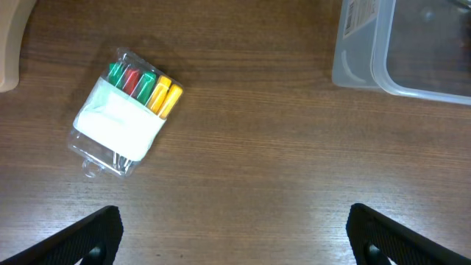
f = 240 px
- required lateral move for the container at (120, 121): left
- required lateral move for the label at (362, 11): right
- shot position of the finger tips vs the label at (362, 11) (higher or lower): lower
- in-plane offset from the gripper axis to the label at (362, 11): right 10.3 centimeters, then up 7.6 centimeters
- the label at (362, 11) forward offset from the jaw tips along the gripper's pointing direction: 14.5 centimeters
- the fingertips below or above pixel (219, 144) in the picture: below
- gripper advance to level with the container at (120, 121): 13.0 centimeters
